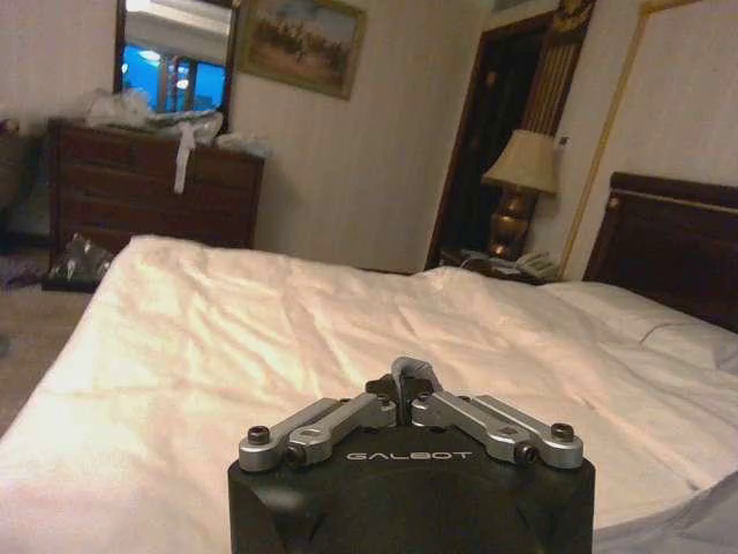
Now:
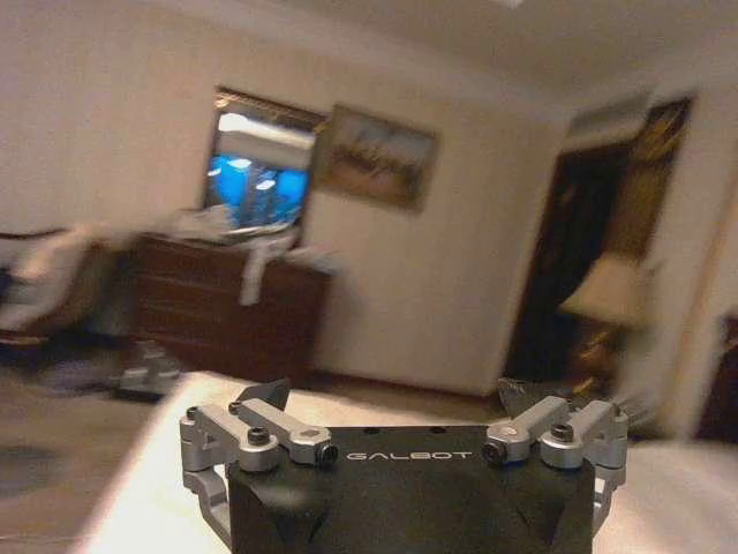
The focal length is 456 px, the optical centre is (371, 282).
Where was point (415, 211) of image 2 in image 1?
[344, 93]
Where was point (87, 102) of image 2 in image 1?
out of view
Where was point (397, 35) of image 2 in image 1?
out of view
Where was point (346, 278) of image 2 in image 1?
[279, 162]
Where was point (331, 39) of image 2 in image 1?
out of view
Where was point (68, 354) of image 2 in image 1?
out of view
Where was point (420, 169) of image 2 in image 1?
[346, 48]
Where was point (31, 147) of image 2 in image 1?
out of view
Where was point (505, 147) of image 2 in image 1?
[431, 24]
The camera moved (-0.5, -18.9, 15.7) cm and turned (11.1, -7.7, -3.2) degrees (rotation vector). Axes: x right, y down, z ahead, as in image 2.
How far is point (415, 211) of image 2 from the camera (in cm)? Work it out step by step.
Match in image 1: (344, 93)
Lens distortion: small
Without the rotation = (344, 93) rotated by (-11.1, 7.7, 3.2) degrees = (413, 190)
Disparity in y = 190 - 211 = -21 px
Pixels from centre = 190 - 282 = -92 px
Depth = (focal length × move down - pixels from centre × move ahead) / disparity = (456 × (-18.9) - (-92) × 15.7) / (-21) = (-8618.4 - (-1444.4)) / (-21) = -7174 / (-21) = 341.6 cm
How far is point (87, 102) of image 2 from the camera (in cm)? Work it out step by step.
Match in image 1: out of view, so can't triangulate
Depth by eye ≈ 295.1 cm
